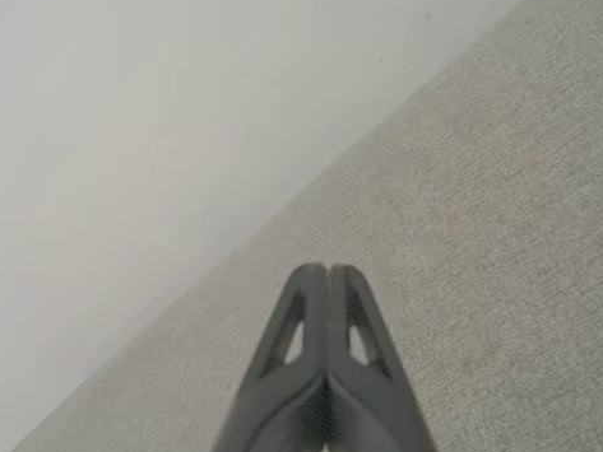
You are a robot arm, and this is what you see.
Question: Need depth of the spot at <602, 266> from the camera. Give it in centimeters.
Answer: 22.3 centimeters.

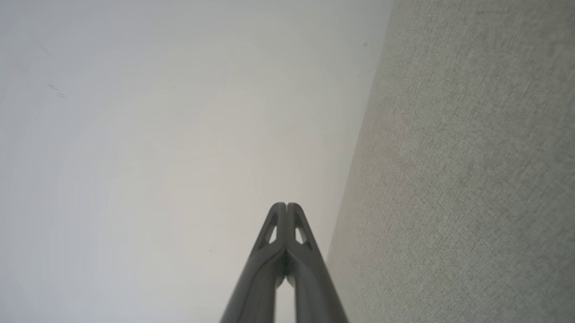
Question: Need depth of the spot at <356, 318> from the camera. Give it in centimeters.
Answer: 33.3 centimeters.

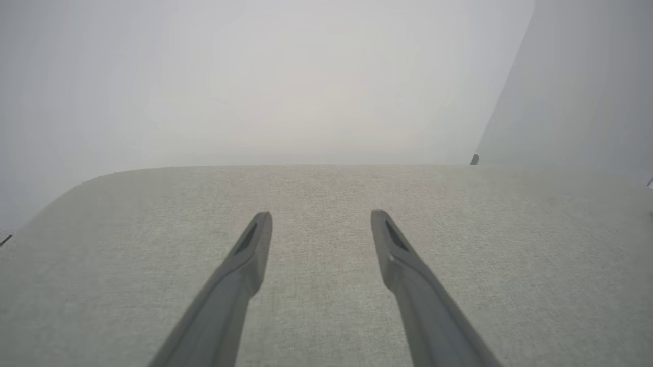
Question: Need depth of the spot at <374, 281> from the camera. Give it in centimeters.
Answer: 22.5 centimeters.

